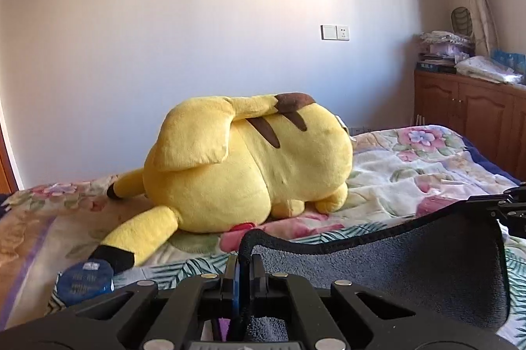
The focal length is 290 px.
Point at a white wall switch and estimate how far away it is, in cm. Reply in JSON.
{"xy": [334, 32], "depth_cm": 134.3}
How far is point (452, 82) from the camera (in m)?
1.21
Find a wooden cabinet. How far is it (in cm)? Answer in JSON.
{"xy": [478, 115], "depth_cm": 108.5}
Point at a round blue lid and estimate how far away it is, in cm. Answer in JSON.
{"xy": [86, 277], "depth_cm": 26.4}
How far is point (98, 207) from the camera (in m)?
0.58
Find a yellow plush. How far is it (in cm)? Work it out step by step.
Pixel: (252, 162)
Edges: (191, 98), (228, 229)
Apparent span = sqrt((228 - 191)^2 + (229 - 98)^2) = 136 px
Real span: about 22.4 cm
Depth = focal length * real span / apparent span = 290 * 22.4 / 136 = 47.8 cm
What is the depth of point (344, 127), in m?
0.50
